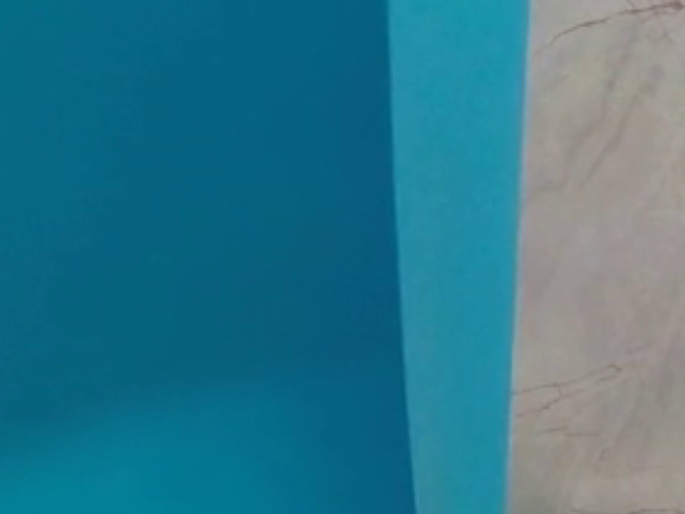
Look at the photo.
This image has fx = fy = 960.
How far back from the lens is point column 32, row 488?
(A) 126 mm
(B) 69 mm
(A)
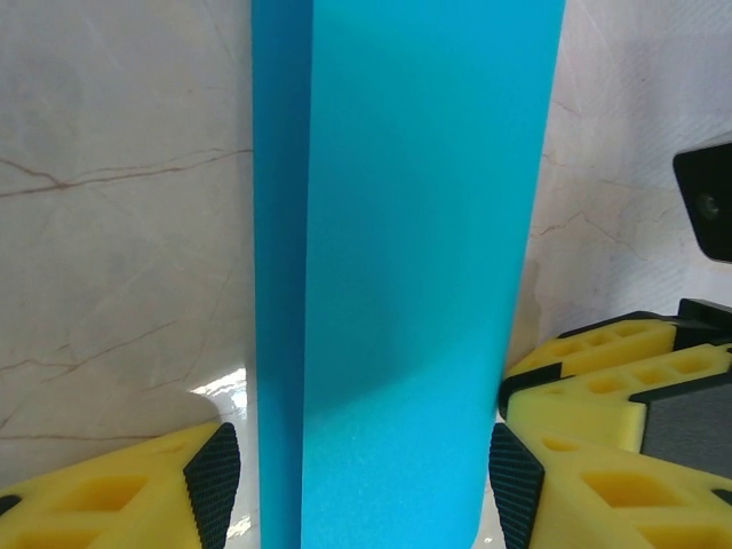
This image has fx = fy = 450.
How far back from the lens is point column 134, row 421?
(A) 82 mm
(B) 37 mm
(A)
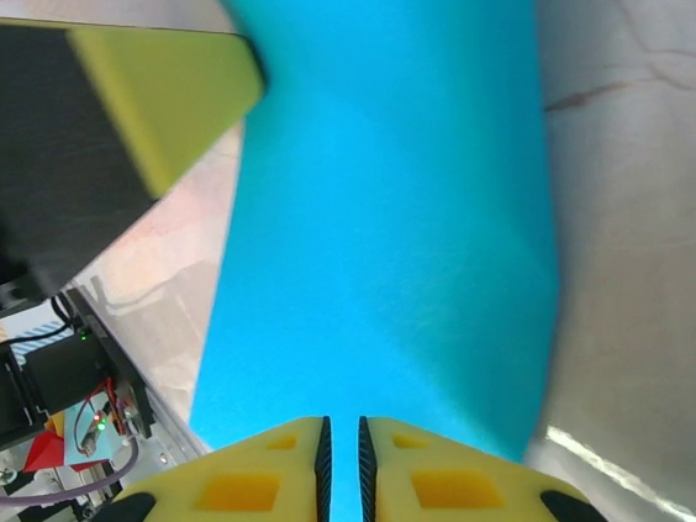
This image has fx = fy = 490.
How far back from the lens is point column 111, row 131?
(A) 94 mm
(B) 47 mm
(A)
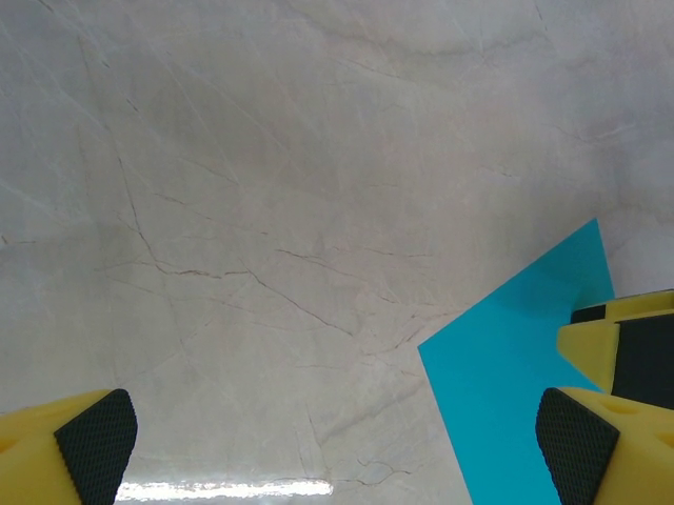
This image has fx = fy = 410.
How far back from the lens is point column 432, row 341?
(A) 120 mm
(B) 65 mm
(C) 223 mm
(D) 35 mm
(C)
